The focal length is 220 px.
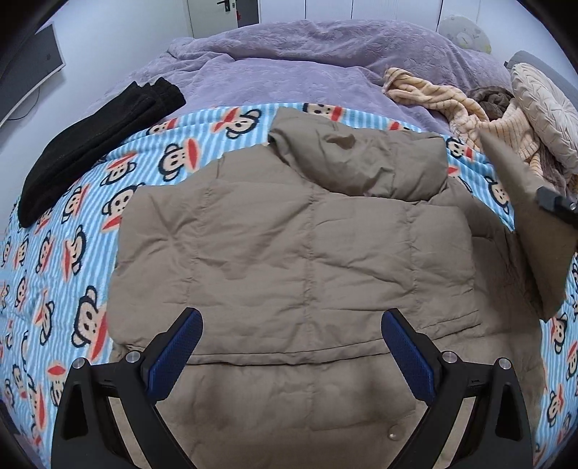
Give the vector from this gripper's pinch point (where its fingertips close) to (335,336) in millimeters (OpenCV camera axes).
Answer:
(33, 31, 22)

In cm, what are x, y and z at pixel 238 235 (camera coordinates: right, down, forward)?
(-4.5, -1.0, 18.8)

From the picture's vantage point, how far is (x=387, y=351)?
0.501 ft

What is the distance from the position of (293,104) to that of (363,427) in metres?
0.44

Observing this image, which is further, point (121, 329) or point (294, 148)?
point (294, 148)

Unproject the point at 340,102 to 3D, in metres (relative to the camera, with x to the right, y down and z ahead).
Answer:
(0.102, -0.297, 0.382)

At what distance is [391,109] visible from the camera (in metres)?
0.39

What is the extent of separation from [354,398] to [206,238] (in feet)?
0.59

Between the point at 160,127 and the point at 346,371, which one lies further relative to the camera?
the point at 160,127

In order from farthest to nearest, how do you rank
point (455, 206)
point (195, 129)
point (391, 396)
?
point (195, 129) > point (455, 206) > point (391, 396)

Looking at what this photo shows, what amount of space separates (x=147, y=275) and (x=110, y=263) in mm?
95

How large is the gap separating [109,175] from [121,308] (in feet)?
0.90

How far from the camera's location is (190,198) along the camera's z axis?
0.649 ft

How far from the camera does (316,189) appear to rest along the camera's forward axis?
23.0cm

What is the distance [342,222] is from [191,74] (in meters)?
0.65

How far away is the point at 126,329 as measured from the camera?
0.471 ft

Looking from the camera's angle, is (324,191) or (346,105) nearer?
(324,191)

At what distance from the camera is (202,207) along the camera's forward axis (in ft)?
0.64

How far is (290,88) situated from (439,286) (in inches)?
18.56

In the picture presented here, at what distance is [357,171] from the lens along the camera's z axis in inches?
8.74

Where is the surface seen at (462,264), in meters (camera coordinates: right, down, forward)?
(0.182, 0.019, 0.186)

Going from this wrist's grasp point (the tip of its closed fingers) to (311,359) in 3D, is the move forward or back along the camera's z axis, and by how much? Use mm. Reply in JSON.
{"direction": "forward", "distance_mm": 23}

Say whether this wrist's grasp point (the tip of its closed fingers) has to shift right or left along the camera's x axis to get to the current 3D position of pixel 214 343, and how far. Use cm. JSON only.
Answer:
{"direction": "left", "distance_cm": 5.7}

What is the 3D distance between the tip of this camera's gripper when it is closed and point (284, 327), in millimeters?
37

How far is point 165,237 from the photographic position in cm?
18.8

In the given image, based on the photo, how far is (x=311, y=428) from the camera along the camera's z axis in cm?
12.2

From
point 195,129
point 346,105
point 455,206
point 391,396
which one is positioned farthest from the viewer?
point 346,105
